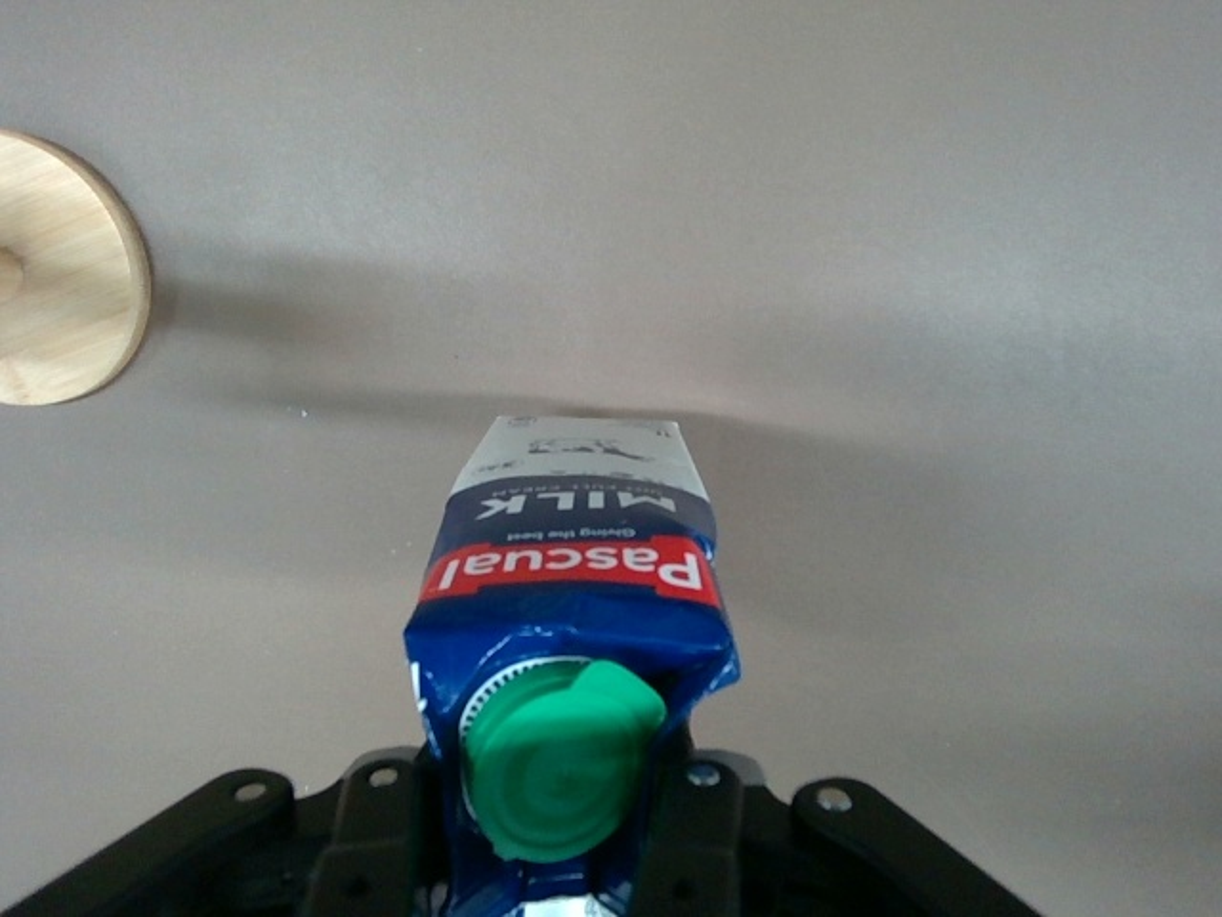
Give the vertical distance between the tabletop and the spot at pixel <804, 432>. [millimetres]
0
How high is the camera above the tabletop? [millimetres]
360
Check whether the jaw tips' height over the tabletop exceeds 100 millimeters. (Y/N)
Y
